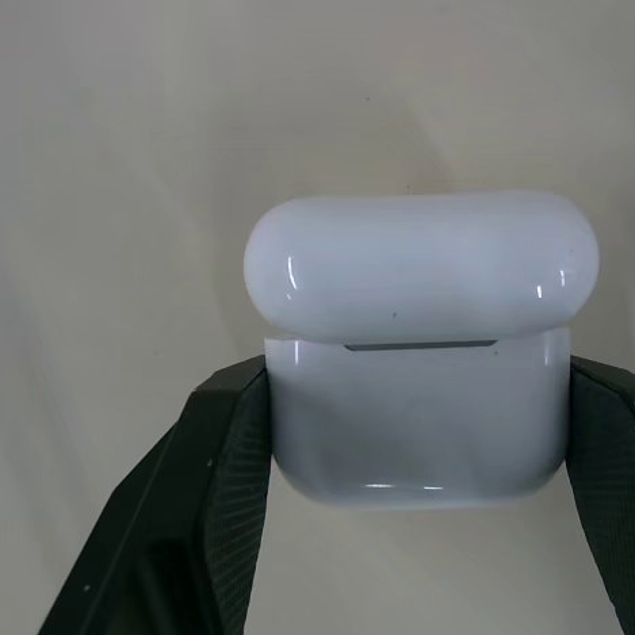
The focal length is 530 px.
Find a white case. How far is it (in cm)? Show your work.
Position in the image: (420, 355)
Edges: (266, 355), (570, 345)
Apparent size = sqrt((570 - 266)**2 + (355 - 345)**2) = 304 px
Real size ~ 4.9 cm
Depth = focal length * real size / apparent size = 530 * 4.9 / 304 = 8.5 cm
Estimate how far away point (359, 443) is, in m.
0.085
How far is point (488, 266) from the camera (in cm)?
7.3
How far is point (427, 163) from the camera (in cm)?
11.4
